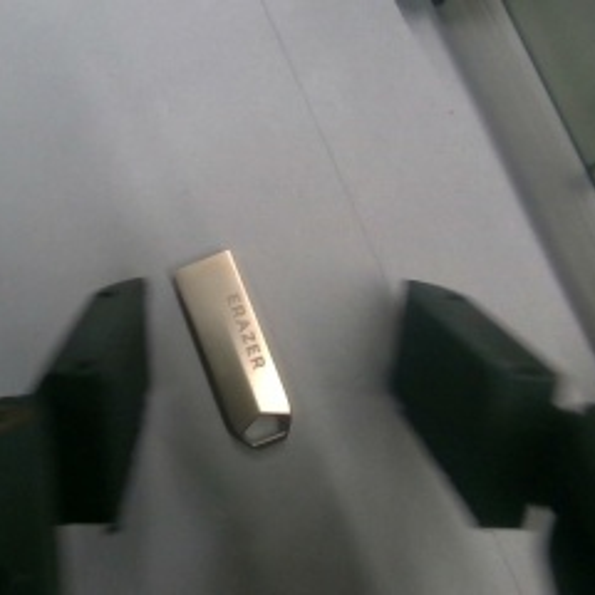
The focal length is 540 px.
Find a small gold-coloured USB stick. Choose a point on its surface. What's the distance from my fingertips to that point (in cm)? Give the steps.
Where the fingertips would meet: at (267, 328), depth ≈ 11.2 cm
Small gold-coloured USB stick: at (234, 345), depth ≈ 10.5 cm
Forward = object depth - fingertip depth = 10.5 - 11.2 = -0.7 cm
Right of the fingertips ≈ -0.7 cm
Down from the fingertips ≈ 0.3 cm
Straight-line distance = √(forward² + right² + down²) = √((-0.7)² + (-0.7)² + 0.3²) = 1.0 cm
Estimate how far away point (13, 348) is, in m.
0.11
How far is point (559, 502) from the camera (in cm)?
6.2
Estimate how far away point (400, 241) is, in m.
0.11
